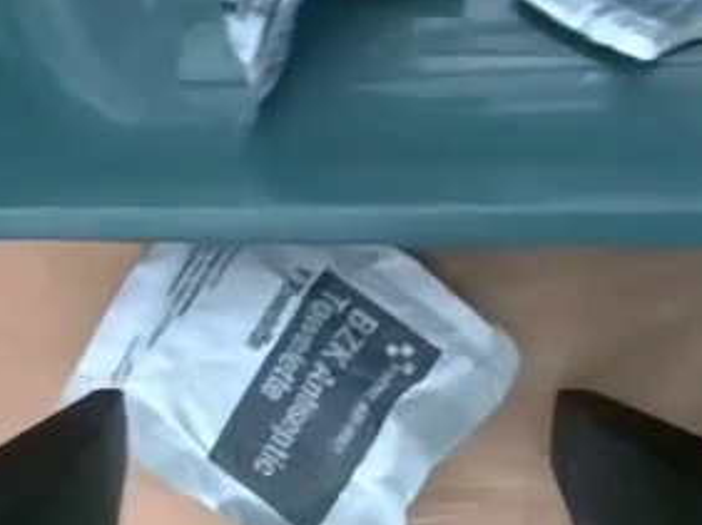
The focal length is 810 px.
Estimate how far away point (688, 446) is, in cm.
8.4
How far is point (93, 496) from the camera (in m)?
0.089
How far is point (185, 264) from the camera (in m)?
0.114
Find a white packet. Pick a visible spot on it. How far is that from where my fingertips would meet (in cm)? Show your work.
Where the fingertips would meet: pixel (340, 415), depth ≈ 11.0 cm
White packet: pixel (304, 367), depth ≈ 10.8 cm
Forward = object depth - fingertip depth = 10.8 - 11.0 = -0.2 cm
Right of the fingertips ≈ -0.5 cm
Down from the fingertips ≈ -0.7 cm
Total distance = √(forward² + right² + down²) = √((-0.2)² + (-0.5)² + (-0.7)²) = 0.9 cm
